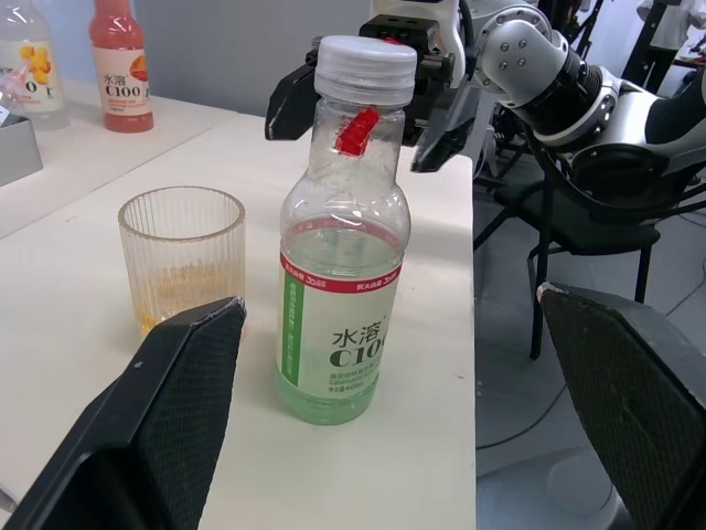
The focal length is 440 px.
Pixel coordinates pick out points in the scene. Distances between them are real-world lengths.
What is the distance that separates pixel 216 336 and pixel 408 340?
0.25 metres

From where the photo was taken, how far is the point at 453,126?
0.18 m

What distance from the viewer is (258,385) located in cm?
26.6

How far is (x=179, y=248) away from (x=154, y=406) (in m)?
0.18

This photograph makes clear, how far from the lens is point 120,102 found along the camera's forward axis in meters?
0.56

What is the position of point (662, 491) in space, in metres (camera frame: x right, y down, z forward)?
(0.046, 0.034, 0.063)

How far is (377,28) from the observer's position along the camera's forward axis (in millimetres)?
222

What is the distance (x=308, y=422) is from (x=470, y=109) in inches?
7.31

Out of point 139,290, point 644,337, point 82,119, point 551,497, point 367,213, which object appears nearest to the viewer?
point 644,337

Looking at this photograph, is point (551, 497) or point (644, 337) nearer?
point (644, 337)

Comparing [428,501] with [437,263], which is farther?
[437,263]

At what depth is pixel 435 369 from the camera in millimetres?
295

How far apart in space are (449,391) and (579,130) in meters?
0.21

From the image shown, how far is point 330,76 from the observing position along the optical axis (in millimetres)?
155

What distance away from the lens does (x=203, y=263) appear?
23.5 cm

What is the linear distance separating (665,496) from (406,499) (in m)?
0.18

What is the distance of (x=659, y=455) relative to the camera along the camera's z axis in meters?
0.06

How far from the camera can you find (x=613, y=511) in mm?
331

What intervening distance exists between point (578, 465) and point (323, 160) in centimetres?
35.9

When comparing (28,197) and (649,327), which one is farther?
(28,197)

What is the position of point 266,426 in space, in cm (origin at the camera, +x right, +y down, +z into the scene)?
(-4.8, 9.1, 24.1)

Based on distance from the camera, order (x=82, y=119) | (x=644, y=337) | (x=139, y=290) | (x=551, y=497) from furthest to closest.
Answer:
(x=82, y=119), (x=551, y=497), (x=139, y=290), (x=644, y=337)

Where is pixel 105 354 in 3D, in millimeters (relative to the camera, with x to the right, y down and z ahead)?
(-155, 58, 271)
